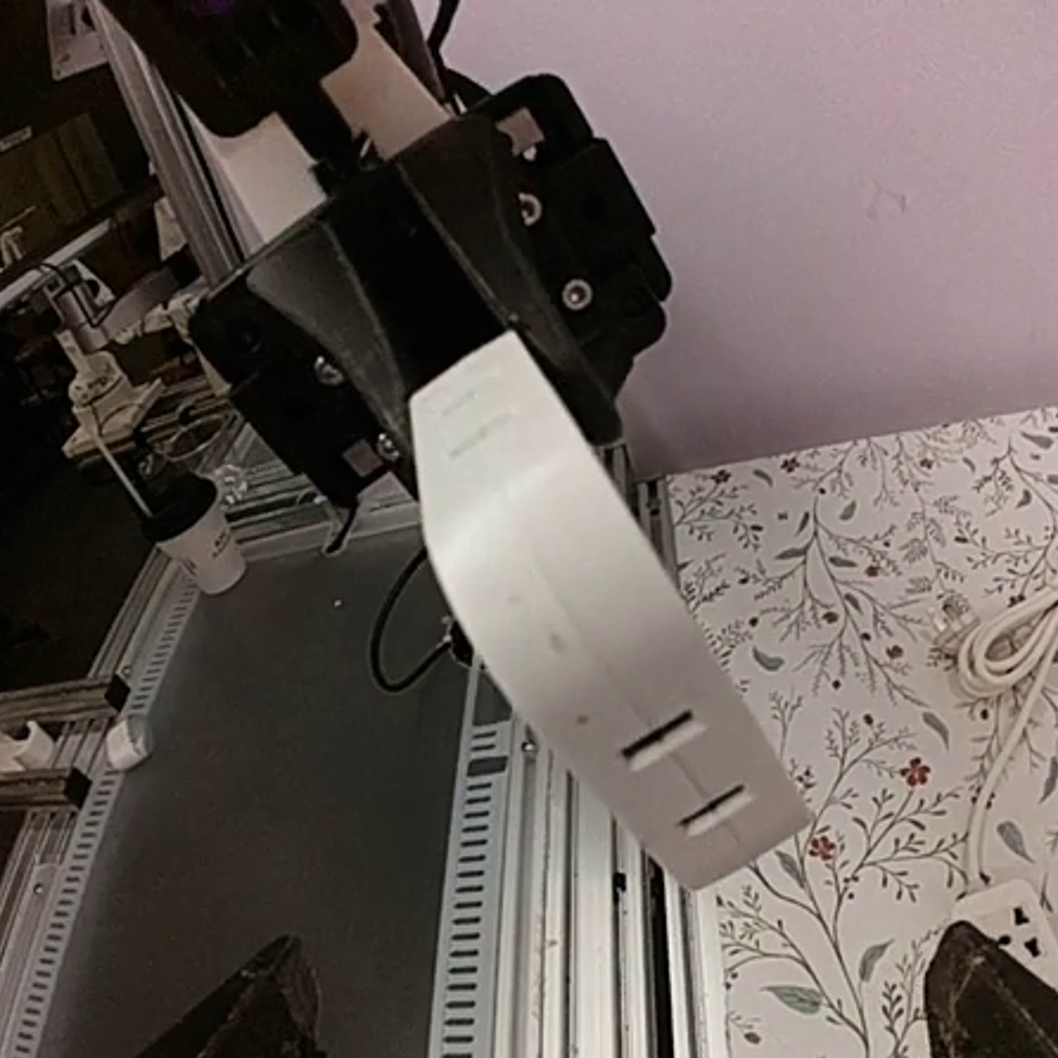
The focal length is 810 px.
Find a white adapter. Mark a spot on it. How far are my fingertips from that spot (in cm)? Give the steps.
Where the fingertips would meet: at (620, 982), depth: about 9.3 cm
White adapter: at (577, 622), depth: about 6.5 cm
Ahead = object depth - fingertip depth = 6.5 - 9.3 = -2.8 cm
Right of the fingertips: about -0.4 cm
Down from the fingertips: about -4.8 cm
Distance = sqrt(ahead^2 + right^2 + down^2) = sqrt((-2.8)^2 + (-0.4)^2 + (-4.8)^2) = 5.6 cm
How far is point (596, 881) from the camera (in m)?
0.47
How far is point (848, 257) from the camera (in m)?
0.66
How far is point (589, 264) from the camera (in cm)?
17.1
